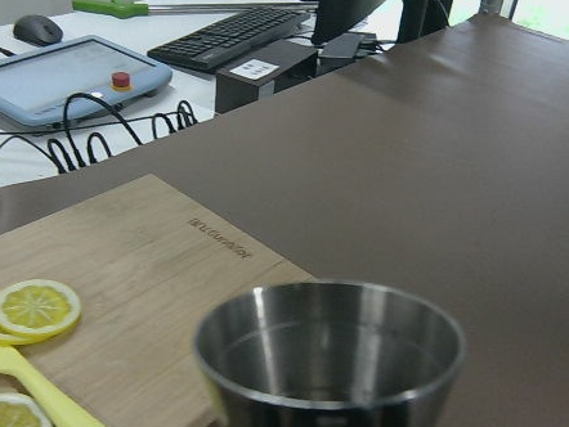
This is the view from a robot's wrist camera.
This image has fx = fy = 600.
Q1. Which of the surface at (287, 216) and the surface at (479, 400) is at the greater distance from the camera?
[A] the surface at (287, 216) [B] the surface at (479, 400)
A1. A

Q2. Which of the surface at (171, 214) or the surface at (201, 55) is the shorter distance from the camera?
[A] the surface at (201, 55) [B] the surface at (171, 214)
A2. B

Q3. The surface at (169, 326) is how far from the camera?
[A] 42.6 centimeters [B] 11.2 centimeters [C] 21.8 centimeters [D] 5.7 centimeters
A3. A

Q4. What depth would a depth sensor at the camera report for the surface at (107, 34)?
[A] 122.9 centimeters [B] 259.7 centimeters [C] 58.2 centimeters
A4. A

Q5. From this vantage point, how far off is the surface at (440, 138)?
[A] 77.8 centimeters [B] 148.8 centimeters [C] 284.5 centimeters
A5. A

